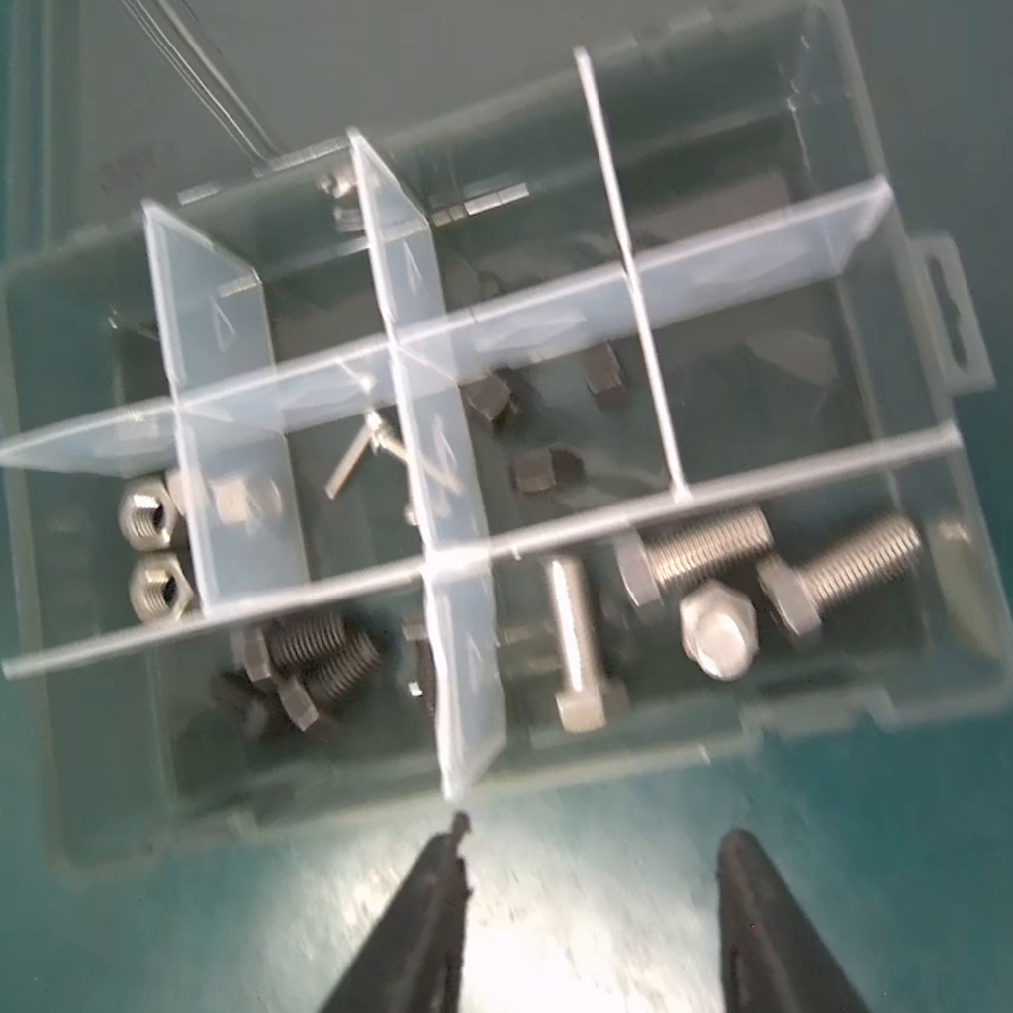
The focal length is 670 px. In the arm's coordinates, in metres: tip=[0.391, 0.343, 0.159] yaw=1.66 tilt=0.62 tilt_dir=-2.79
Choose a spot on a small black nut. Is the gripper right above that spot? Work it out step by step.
Small black nut: pixel (547, 468)
Going straight down, the gripper lands at: (656, 703)
Offset right in the image ≈ -0.036 m
Offset up in the image ≈ 0.077 m
Image right, in the arm's axes = (cos(yaw), sin(yaw)) = (cos(1.66), sin(1.66)) = (-0.089, 0.996)
Image up, in the arm's axes = (-sin(yaw), cos(yaw)) = (-0.996, -0.089)
Move = offset right × image right + offset up × image up = -0.036 × (-0.089, 0.996) + 0.077 × (-0.996, -0.089) = (-0.073, -0.043) m
Target = tip + move = (0.391, 0.343) + (-0.073, -0.043) = (0.318, 0.300) m
Distance to move = √((-0.073)² + (-0.043)²) = 0.085 m
Lined up (within 0.02 m)? 0.085 ≥ 0.02, so no
